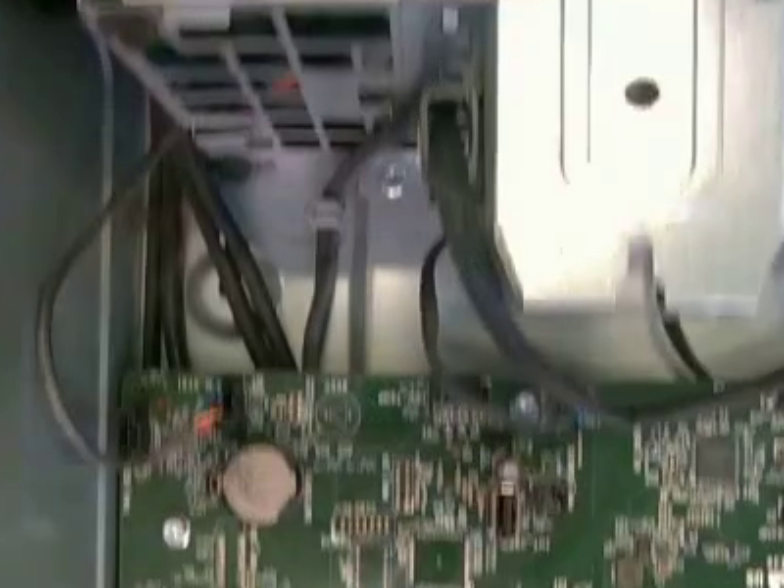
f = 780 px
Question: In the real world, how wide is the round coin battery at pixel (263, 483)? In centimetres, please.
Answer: Looks like 2.2 centimetres.

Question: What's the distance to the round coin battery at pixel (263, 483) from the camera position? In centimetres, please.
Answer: 20.7 centimetres, roughly.

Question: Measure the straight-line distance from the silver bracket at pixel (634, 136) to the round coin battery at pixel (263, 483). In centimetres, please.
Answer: Looks like 12.7 centimetres.

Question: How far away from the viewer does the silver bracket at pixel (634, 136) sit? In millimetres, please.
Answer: About 128 millimetres from the camera.

